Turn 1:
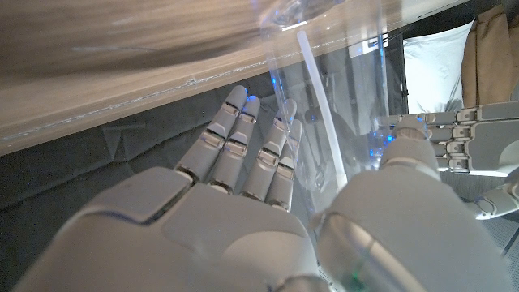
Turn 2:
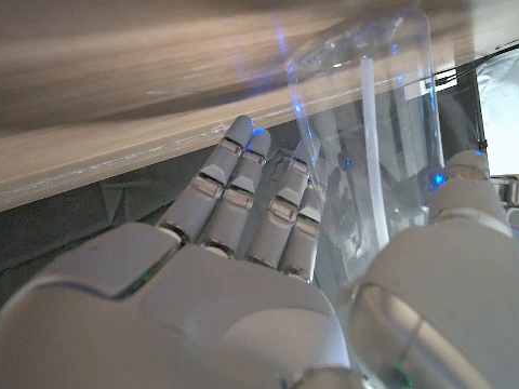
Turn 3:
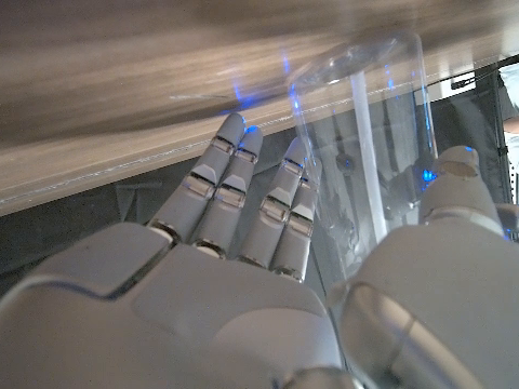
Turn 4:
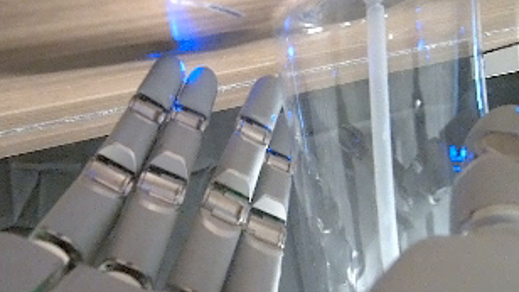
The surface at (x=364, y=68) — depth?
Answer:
About 12.8 cm
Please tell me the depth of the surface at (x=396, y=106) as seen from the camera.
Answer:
About 13.2 cm
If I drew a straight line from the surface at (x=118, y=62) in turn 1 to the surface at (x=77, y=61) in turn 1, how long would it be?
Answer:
About 1.9 cm
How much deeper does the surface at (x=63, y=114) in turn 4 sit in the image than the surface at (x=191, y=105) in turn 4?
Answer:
About 12.9 cm
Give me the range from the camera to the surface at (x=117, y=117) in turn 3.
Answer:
About 11.1 cm
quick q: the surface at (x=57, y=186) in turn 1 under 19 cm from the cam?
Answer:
Nope
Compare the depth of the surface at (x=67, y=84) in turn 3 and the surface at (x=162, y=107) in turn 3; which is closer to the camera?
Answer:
The surface at (x=67, y=84) in turn 3
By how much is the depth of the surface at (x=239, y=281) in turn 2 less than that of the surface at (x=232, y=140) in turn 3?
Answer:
5.9 cm
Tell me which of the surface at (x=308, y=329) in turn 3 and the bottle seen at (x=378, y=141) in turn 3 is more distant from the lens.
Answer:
The bottle seen at (x=378, y=141) in turn 3
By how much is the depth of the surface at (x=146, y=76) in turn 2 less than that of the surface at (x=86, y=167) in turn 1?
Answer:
37.5 cm
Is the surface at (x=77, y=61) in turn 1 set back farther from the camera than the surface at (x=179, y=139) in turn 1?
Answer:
Nope
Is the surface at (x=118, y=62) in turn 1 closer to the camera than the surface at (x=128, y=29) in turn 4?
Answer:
Yep
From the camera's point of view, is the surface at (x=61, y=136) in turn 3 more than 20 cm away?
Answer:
Nope
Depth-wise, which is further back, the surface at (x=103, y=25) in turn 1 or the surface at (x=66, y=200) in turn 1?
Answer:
The surface at (x=66, y=200) in turn 1
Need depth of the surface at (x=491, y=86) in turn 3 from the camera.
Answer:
About 91.1 cm
